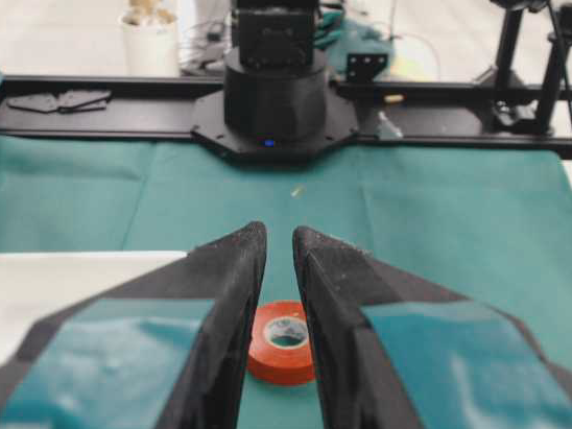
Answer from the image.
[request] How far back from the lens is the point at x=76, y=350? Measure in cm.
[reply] 8.7
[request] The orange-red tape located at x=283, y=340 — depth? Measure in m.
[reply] 0.537
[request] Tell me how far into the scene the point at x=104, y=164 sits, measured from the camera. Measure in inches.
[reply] 30.6
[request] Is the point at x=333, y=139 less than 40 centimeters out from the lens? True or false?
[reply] False.
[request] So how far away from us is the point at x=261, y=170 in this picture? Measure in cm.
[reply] 77.8
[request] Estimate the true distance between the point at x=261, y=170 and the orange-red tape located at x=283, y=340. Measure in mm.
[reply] 287
